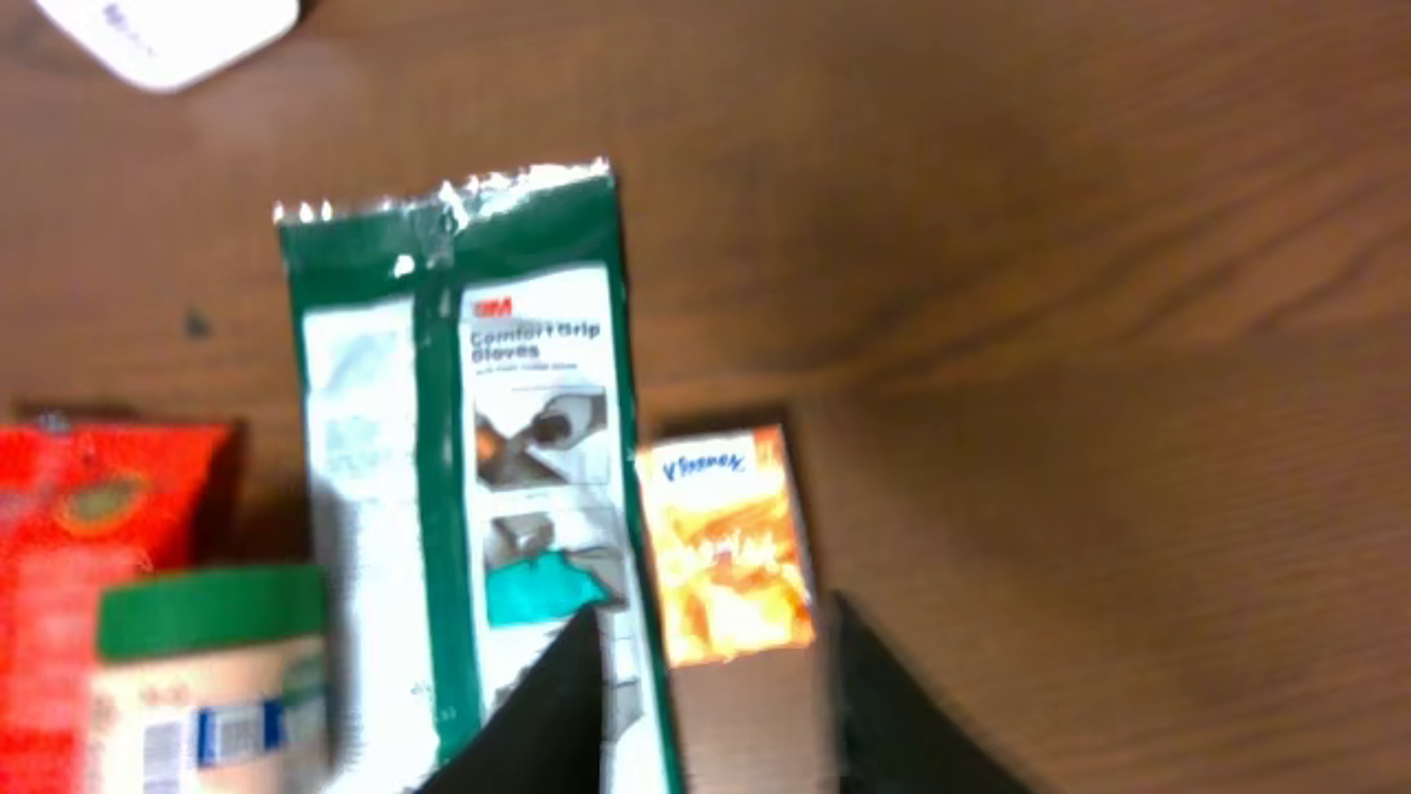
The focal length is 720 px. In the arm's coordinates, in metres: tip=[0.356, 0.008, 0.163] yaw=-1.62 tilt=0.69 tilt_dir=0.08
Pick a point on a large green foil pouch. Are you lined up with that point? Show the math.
Large green foil pouch: at (457, 290)
Where the gripper would land if lowered vertically: (748, 609)
Gap right in the image ~ -0.117 m
Gap up in the image ~ 0.121 m
Image right, in the arm's axes = (cos(yaw), sin(yaw)) = (cos(-1.62), sin(-1.62)) = (-0.049, -0.999)
Image up, in the arm's axes = (-sin(yaw), cos(yaw)) = (0.999, -0.049)
Move = gap right * image right + gap up * image up = -0.117 * (-0.049, -0.999) + 0.121 * (0.999, -0.049) = (0.127, 0.111) m
New position = tip + move = (0.356, 0.008) + (0.127, 0.111) = (0.483, 0.119) m
Distance to move = sqrt(0.127**2 + 0.111**2) = 0.169 m
Lined up (within 0.02 m)? 0.169 >= 0.02, so no
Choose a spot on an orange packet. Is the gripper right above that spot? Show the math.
Orange packet: at (717, 484)
Where the gripper would land if lowered vertically: (748, 609)
Gap right in the image ~ -0.010 m
Gap up in the image ~ 0.041 m
Image right, in the arm's axes = (cos(yaw), sin(yaw)) = (cos(-1.62), sin(-1.62)) = (-0.049, -0.999)
Image up, in the arm's axes = (-sin(yaw), cos(yaw)) = (0.999, -0.049)
Move = gap right * image right + gap up * image up = -0.010 * (-0.049, -0.999) + 0.041 * (0.999, -0.049) = (0.041, 0.008) m
New position = tip + move = (0.356, 0.008) + (0.041, 0.008) = (0.397, 0.016) m
Distance to move = sqrt(0.041**2 + 0.008**2) = 0.042 m
Lined up (within 0.02 m)? 0.042 >= 0.02, so no
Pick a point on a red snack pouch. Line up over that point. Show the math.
Red snack pouch: at (100, 481)
Where the gripper would land if lowered vertically: (748, 609)
Gap right in the image ~ -0.252 m
Gap up in the image ~ 0.044 m
Image right, in the arm's axes = (cos(yaw), sin(yaw)) = (cos(-1.62), sin(-1.62)) = (-0.049, -0.999)
Image up, in the arm's axes = (-sin(yaw), cos(yaw)) = (0.999, -0.049)
Move = gap right * image right + gap up * image up = -0.252 * (-0.049, -0.999) + 0.044 * (0.999, -0.049) = (0.056, 0.250) m
New position = tip + move = (0.356, 0.008) + (0.056, 0.250) = (0.412, 0.258) m
Distance to move = sqrt(0.056**2 + 0.250**2) = 0.256 m
Already lined up (within 0.02 m)? 0.256 >= 0.02, so no
